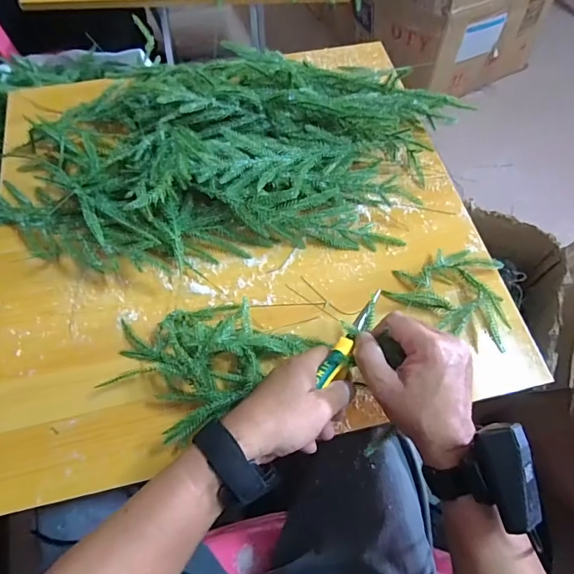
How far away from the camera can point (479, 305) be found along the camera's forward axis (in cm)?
49.6

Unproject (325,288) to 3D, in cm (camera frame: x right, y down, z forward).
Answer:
(4.5, 0.2, 51.6)

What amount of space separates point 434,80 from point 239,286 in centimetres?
104.6

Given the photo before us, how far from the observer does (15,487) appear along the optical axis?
41.1cm

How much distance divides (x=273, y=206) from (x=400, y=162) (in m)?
0.20

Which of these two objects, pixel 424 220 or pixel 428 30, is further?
pixel 428 30

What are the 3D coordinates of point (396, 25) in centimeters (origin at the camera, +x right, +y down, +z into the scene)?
(29.6, -70.5, 117.4)

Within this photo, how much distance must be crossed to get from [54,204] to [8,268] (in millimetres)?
97

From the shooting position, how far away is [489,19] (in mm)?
1160

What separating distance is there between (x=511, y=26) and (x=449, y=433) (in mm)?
1331

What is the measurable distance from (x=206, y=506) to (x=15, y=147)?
0.56 m

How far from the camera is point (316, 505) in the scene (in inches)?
18.44

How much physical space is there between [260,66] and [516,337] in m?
0.45

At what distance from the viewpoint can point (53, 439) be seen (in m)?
0.43

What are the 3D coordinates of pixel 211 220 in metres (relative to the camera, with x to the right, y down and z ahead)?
(-0.092, -0.081, 0.530)

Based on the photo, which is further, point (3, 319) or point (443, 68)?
point (443, 68)

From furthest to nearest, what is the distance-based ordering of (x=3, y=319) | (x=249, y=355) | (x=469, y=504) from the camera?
(x=3, y=319) → (x=249, y=355) → (x=469, y=504)

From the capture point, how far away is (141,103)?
0.59 metres

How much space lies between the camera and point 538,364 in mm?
482

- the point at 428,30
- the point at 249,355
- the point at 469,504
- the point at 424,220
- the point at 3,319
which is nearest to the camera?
the point at 469,504

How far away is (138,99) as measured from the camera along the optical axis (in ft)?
1.93

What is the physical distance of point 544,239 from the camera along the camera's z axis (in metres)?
0.77

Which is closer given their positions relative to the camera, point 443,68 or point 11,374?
point 11,374
